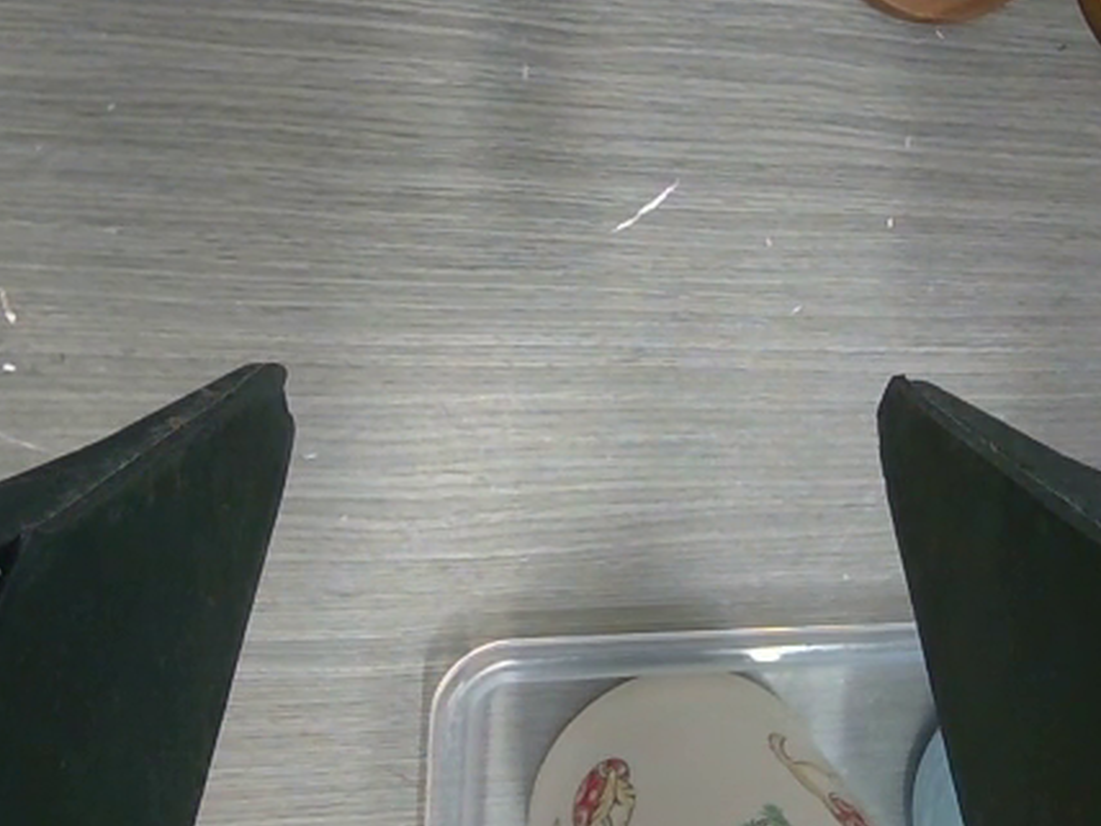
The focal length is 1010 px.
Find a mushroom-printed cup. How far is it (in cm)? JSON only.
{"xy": [685, 783], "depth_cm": 27.6}
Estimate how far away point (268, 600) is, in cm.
30.7
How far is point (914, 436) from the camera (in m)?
0.13
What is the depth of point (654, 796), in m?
0.28
